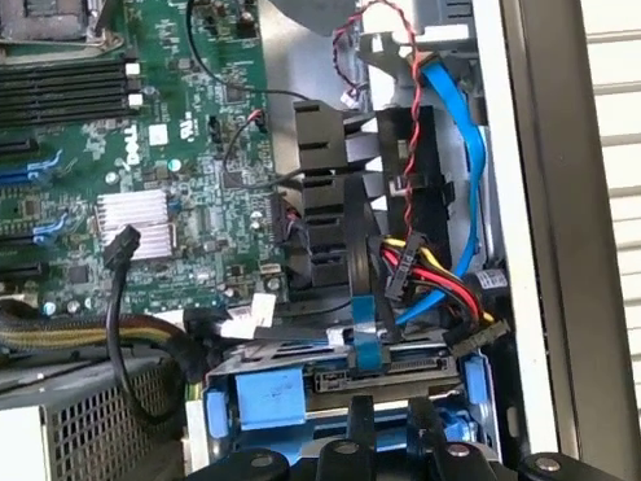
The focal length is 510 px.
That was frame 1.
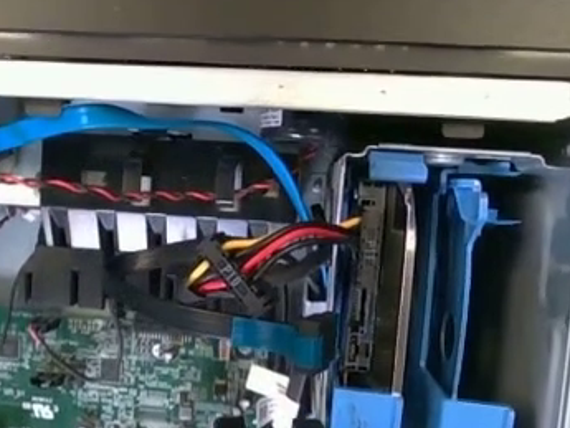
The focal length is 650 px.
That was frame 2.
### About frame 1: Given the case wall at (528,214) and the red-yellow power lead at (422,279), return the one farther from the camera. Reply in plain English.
The farther one is the case wall.

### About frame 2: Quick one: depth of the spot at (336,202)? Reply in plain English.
I'd say 20.7cm.

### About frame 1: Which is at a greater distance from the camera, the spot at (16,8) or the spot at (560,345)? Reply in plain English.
The spot at (16,8) is the farther one.

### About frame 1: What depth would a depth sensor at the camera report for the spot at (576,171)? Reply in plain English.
It's 19.3cm away.

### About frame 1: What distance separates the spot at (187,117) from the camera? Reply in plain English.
About 35.8cm.

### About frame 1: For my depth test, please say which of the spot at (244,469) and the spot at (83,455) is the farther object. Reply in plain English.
Probably the spot at (83,455).

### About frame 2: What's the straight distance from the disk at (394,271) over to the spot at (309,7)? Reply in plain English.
About 8.3cm apart.

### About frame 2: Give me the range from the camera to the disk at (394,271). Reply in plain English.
I'd say 20.8cm.

